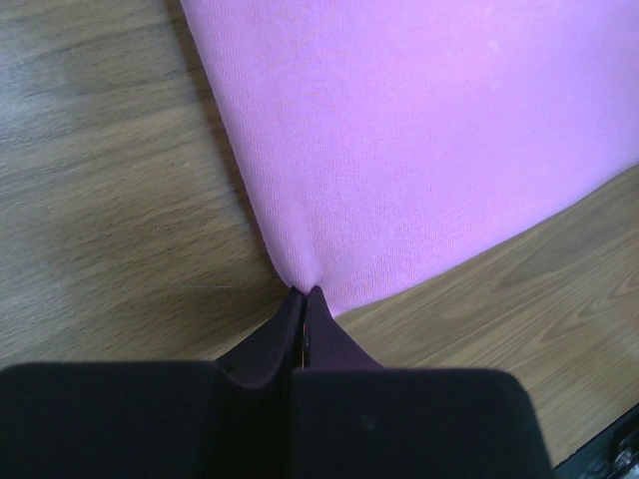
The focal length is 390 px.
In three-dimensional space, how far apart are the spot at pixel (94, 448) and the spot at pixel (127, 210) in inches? 3.8 in
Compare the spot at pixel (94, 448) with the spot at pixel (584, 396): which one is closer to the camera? the spot at pixel (94, 448)
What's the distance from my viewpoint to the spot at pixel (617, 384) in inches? 13.7 in
